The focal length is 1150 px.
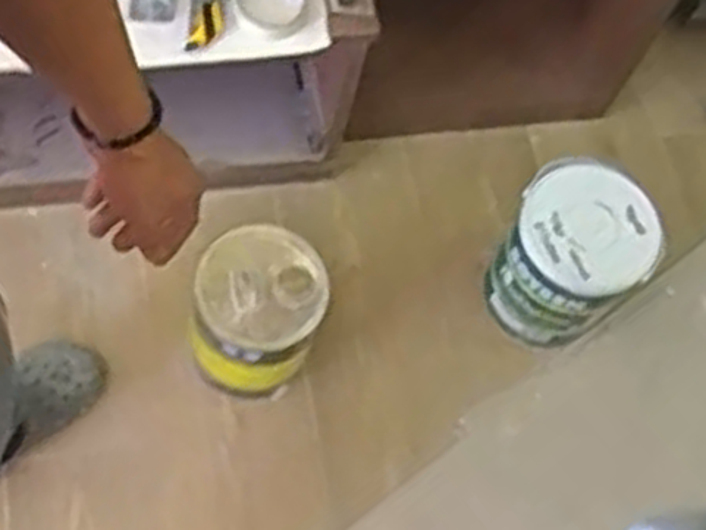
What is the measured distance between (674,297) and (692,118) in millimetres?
373

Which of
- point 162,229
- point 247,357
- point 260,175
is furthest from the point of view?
point 260,175

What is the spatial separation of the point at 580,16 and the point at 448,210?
336mm

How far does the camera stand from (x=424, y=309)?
1.658 meters

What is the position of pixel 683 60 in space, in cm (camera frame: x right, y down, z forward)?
(54.7, -34.1, 196.1)

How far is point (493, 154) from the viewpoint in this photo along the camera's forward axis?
1763 mm

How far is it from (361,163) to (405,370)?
338mm

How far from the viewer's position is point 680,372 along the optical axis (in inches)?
67.86

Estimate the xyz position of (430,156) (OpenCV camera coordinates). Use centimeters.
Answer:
(11.7, -16.5, 176.2)

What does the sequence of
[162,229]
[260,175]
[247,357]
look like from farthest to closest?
[260,175]
[247,357]
[162,229]

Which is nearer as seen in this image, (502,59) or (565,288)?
(565,288)

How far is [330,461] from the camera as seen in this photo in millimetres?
1536

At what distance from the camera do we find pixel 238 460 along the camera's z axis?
1530 millimetres

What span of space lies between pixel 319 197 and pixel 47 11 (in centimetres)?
110.3

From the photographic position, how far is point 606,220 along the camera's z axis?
1498mm

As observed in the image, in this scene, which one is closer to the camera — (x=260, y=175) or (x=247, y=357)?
(x=247, y=357)

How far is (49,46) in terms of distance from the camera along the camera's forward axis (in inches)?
24.64

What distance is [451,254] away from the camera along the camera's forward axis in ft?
5.603

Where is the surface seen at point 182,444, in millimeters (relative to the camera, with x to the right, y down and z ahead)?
(-228, 240, 1534)

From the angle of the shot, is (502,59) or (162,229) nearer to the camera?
(162,229)

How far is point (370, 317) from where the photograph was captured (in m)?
1.639

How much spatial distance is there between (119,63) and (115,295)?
3.068 ft

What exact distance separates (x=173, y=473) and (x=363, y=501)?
252 mm
